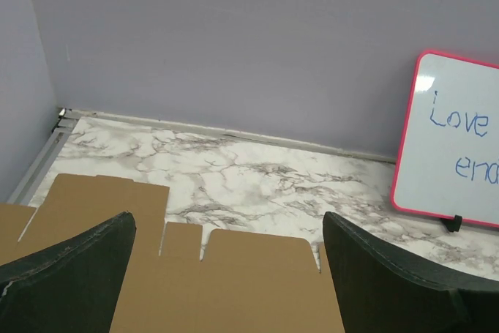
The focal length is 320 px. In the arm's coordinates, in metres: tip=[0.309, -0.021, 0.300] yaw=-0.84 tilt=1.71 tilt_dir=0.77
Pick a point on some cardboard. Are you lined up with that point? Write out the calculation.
Cardboard: pixel (247, 299)
Going straight down, the gripper lands: below the picture
Gap right in the picture ≈ 0.075 m
Gap up in the picture ≈ 0.111 m
Picture right, in the arm's axes = (cos(yaw), sin(yaw)) = (cos(-0.84), sin(-0.84)) = (0.667, -0.745)
Picture up, in the arm's axes = (-sin(yaw), cos(yaw)) = (0.745, 0.667)
Move = gap right · picture right + gap up · picture up = 0.075 · (0.667, -0.745) + 0.111 · (0.745, 0.667) = (0.133, 0.018) m
Goal = tip + move = (0.309, -0.021) + (0.133, 0.018) = (0.442, -0.003) m
Length of the move = √(0.133² + 0.018²) = 0.134 m
Lined up (within 0.02 m)? 0.134 ≥ 0.02, so no
